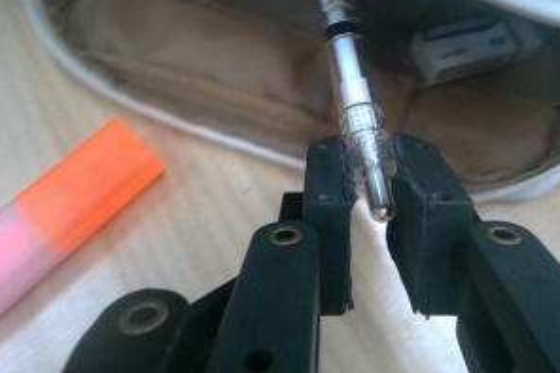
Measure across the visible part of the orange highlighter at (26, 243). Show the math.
Physical size ≈ 2.3 cm
Edges: (0, 213), (50, 269)
Size in pixels = √((50 - 0)² + (269 - 213)²) = 75 px
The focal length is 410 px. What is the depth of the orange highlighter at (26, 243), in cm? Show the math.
Distance from the camera = focal length · physical size / size in pixels = 410 · 2.3 / 75 = 12.6 cm
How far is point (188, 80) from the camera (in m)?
0.15
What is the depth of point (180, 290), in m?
0.13
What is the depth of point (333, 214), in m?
0.07
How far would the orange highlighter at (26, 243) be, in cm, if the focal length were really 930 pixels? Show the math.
Distance from the camera = focal length · physical size / size in pixels = 930 · 2.3 / 75 = 28.5 cm
